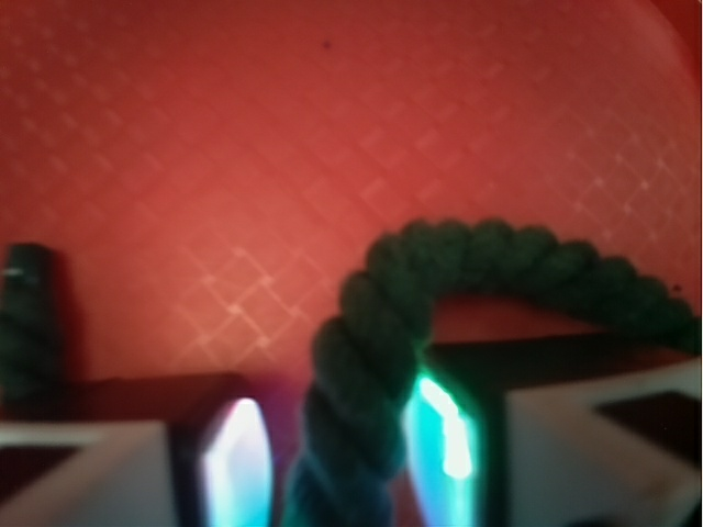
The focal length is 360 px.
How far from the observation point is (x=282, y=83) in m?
0.082

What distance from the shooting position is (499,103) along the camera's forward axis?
3.14 inches

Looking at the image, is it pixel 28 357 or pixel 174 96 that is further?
pixel 174 96

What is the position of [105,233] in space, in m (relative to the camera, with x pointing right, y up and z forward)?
(-0.050, 0.008, 0.077)

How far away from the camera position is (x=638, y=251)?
0.073 m

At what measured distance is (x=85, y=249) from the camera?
76 mm

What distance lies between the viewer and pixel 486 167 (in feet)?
0.252

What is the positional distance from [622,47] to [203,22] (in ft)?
0.349

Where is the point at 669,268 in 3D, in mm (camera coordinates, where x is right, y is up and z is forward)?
(73, 0, 72)

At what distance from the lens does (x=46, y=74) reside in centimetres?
8.6

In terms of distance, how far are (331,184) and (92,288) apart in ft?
0.181

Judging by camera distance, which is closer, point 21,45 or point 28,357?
point 28,357

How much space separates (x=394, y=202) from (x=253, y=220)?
3.0 centimetres

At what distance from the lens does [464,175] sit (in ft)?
0.251

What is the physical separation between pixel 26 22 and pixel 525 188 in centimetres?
14.2

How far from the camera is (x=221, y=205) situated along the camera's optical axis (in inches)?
3.03

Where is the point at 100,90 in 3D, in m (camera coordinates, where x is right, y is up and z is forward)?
(-0.057, 0.044, 0.084)

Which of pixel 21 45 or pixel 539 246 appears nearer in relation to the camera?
pixel 539 246

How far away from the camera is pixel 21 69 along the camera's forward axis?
0.087 metres

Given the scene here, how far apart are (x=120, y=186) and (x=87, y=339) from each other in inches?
1.34

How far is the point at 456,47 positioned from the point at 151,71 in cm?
7.3
